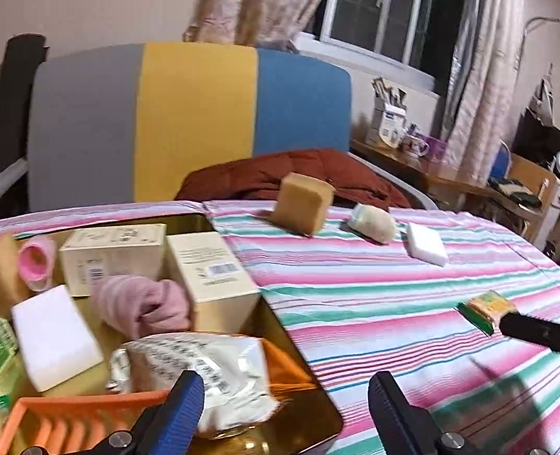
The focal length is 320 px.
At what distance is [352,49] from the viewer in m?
1.399

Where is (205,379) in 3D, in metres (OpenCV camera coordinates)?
(-0.036, 0.071, 0.138)

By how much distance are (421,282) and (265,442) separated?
314 mm

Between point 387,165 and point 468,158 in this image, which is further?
point 468,158

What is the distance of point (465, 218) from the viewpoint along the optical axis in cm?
73.6

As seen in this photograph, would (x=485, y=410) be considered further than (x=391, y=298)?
No

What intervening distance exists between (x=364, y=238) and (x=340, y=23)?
1345 millimetres

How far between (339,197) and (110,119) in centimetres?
74.6

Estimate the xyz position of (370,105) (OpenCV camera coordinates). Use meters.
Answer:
(0.439, -0.622, 1.484)

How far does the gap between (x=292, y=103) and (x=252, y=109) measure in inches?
5.65

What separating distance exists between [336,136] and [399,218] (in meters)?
0.630

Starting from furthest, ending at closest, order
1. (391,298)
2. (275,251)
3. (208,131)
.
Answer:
(208,131)
(275,251)
(391,298)

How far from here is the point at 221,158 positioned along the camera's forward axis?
1.019 meters

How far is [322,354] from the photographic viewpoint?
0.248 m

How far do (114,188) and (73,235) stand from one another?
741 mm

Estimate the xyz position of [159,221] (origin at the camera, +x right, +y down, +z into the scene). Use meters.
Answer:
(-0.127, -0.010, 0.325)

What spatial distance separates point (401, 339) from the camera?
282 millimetres

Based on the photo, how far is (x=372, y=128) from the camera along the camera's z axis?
140.6 centimetres

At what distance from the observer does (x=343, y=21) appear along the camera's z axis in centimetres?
133.7

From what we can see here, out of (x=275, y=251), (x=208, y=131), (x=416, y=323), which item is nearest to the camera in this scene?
(x=416, y=323)

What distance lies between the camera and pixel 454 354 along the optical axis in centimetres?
27.0

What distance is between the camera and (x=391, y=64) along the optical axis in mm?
1499

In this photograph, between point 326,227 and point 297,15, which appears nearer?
point 326,227
